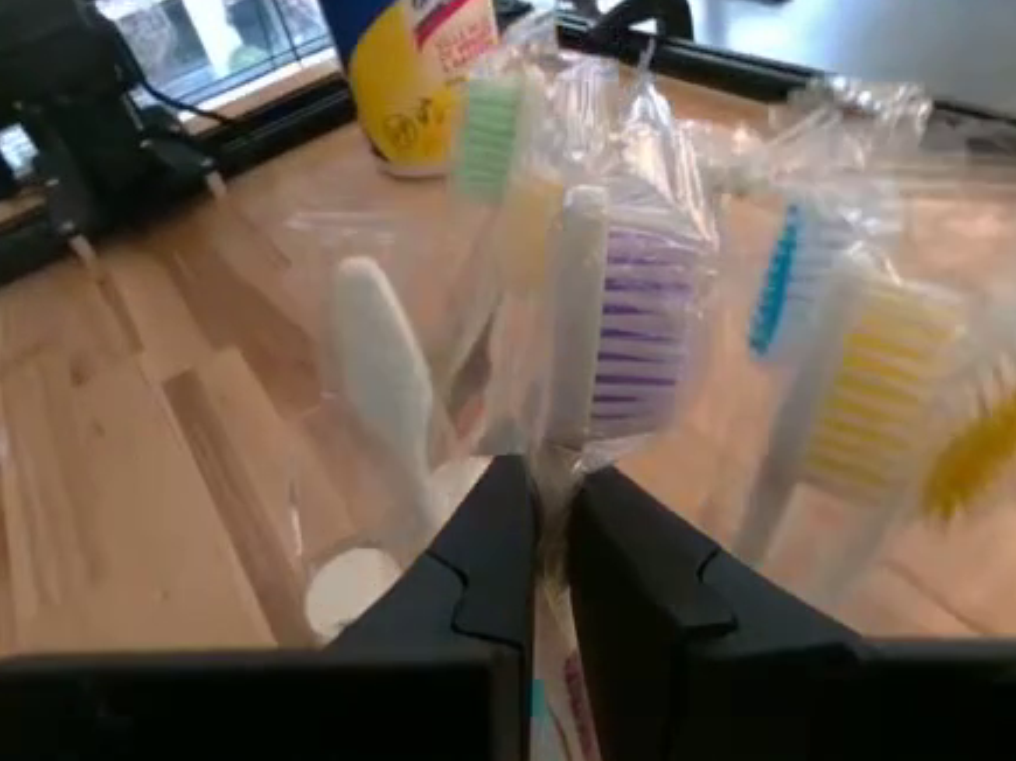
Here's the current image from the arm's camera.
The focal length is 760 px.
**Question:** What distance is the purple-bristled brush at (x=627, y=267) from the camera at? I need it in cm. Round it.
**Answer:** Looking through the camera, the purple-bristled brush at (x=627, y=267) is about 10 centimeters away.

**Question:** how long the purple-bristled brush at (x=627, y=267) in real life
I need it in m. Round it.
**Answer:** Based on the photo, the length of the purple-bristled brush at (x=627, y=267) is estimated at 0.03 meters.

